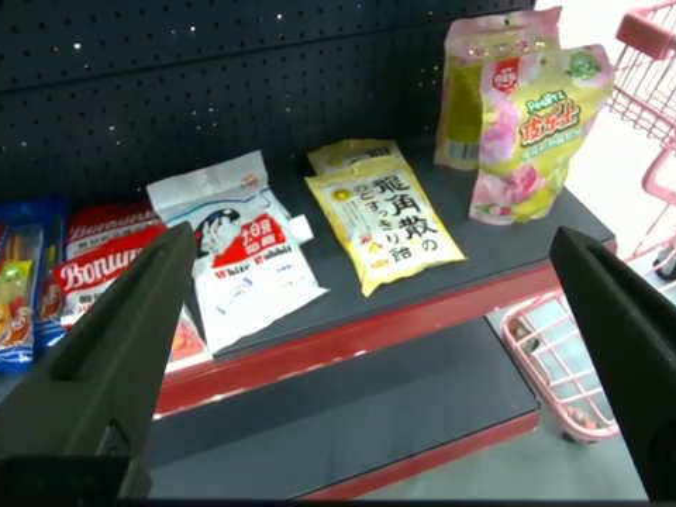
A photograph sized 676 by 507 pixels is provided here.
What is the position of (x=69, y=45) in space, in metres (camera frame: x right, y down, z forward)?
(-0.273, -0.212, 0.471)

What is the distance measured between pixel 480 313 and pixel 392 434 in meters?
0.347

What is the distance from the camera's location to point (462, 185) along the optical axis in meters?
0.633

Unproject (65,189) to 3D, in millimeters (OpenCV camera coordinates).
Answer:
(-342, -80, 577)

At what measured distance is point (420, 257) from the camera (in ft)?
1.719

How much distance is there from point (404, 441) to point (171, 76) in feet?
2.157

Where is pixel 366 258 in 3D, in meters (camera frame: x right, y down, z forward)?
(0.032, 0.006, 0.516)

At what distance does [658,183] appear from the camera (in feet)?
2.975

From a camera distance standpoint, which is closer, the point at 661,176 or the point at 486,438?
the point at 486,438

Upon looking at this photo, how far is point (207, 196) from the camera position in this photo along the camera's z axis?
0.542m

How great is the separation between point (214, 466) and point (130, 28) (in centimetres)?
64.2

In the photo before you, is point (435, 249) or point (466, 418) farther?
point (466, 418)

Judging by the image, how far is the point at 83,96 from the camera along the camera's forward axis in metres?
0.509

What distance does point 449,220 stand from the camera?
590 mm

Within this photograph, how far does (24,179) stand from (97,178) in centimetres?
7.8

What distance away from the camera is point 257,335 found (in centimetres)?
46.9

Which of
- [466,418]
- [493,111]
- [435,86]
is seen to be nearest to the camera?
[493,111]

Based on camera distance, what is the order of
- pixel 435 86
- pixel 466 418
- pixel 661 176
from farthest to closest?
pixel 661 176 → pixel 466 418 → pixel 435 86

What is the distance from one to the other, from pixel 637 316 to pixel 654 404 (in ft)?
0.058

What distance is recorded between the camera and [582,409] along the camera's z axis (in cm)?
88.6

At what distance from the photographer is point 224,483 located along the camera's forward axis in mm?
733

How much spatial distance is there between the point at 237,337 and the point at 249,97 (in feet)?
0.993

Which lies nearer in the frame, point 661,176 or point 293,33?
point 293,33
